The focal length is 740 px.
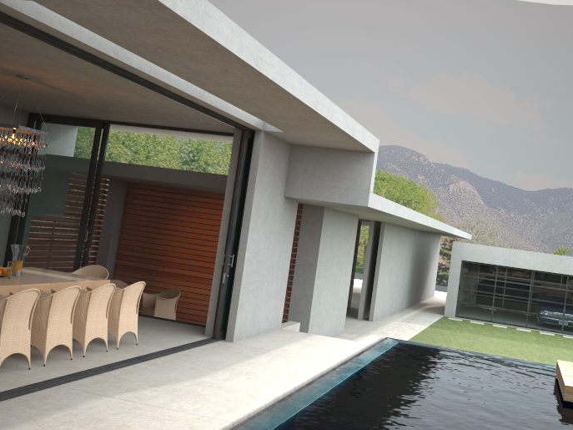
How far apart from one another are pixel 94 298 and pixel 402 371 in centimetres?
448

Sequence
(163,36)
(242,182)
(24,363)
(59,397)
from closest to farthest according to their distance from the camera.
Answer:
(163,36) < (59,397) < (24,363) < (242,182)

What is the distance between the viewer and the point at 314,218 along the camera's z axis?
15442 millimetres

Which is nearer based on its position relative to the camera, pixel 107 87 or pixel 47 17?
pixel 47 17

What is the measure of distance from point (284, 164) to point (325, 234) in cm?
346

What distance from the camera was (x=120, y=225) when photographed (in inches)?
676

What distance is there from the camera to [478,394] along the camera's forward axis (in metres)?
9.71

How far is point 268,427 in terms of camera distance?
22.8 feet

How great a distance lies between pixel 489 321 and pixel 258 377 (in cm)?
1945

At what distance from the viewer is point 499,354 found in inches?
723

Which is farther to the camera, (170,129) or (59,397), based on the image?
(170,129)

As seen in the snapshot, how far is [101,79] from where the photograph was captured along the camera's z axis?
8797 mm

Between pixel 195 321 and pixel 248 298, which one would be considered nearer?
pixel 248 298

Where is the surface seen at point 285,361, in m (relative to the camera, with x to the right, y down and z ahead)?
(0.00, 2.02, 10.33)

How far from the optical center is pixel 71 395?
7.27 m

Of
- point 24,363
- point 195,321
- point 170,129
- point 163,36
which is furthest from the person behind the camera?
point 195,321

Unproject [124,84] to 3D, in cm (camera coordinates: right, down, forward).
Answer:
(-193, -156, 892)

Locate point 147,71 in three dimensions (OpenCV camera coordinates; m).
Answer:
(-1.49, -1.54, 7.95)

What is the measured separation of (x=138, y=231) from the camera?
55.9 feet

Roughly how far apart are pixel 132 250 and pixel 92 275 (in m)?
5.65

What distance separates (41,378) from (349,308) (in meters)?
18.3

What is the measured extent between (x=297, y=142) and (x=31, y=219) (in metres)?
5.02

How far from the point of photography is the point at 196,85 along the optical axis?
8253mm
